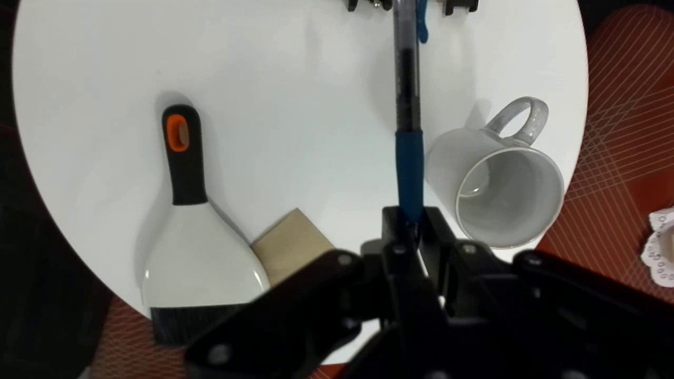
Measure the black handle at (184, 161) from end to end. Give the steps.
Actual size ≈ 9.9 cm
Edges: (179, 105), (189, 204)
Size in pixels = √((189 - 179)² + (204 - 105)²) = 100 px
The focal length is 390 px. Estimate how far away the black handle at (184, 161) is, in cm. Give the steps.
Depth = focal length × actual size / size in pixels = 390 × 9.9 / 100 = 38.6 cm
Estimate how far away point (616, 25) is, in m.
0.659
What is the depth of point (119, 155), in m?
0.408
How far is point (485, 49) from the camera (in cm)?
39.1
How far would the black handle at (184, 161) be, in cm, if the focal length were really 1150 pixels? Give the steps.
Depth = focal length × actual size / size in pixels = 1150 × 9.9 / 100 = 113.8 cm
